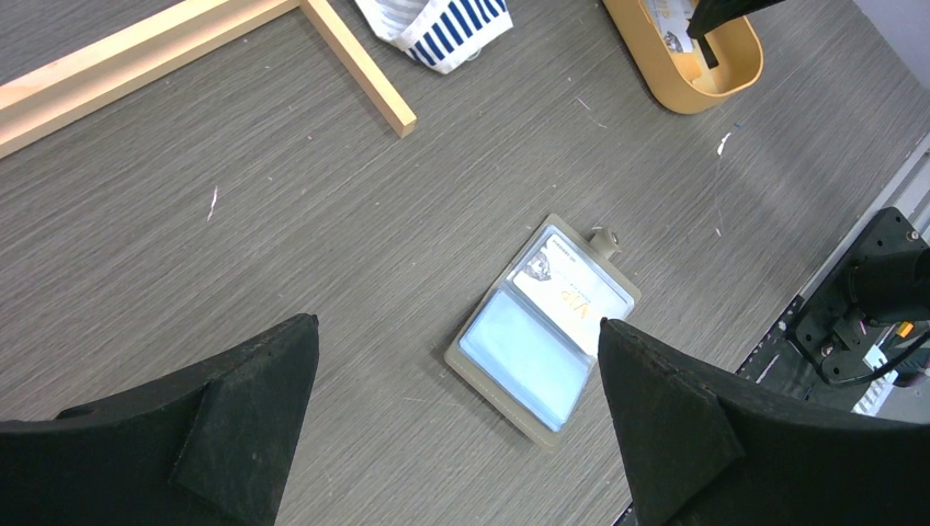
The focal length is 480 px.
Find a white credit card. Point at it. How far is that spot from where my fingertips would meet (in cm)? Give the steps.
Where the fingertips would meet: pixel (456, 322), depth ≈ 14.9 cm
White credit card: pixel (576, 298), depth ≈ 37.2 cm
Ahead = object depth - fingertip depth = 37.2 - 14.9 = 22.3 cm
Right of the fingertips ≈ 9.0 cm
Down from the fingertips ≈ 0.8 cm
Distance = sqrt(ahead^2 + right^2 + down^2) = sqrt(22.3^2 + 9.0^2 + 0.8^2) = 24.1 cm
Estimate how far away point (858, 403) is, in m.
0.433
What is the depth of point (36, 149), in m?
0.308
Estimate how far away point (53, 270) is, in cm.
29.9
